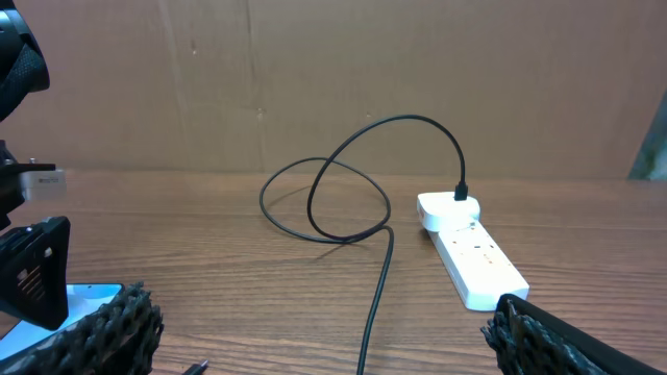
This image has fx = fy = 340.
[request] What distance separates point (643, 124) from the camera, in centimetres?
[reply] 55.8
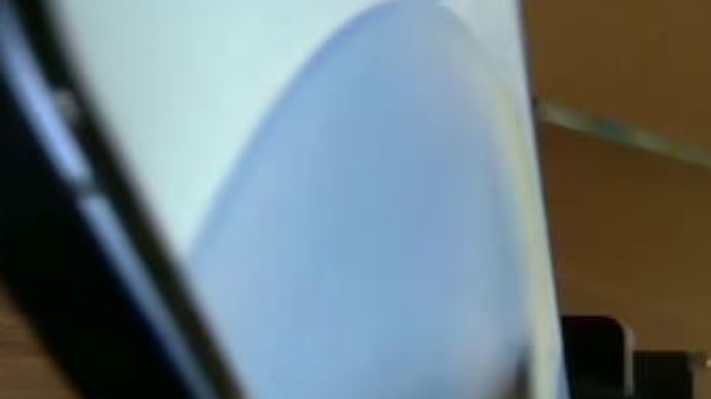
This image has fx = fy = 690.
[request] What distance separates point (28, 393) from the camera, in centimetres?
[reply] 47.4
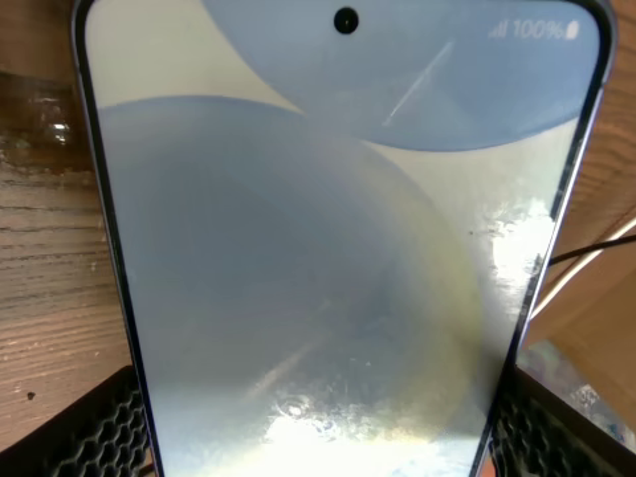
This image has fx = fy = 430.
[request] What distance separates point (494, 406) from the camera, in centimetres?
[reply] 9.0
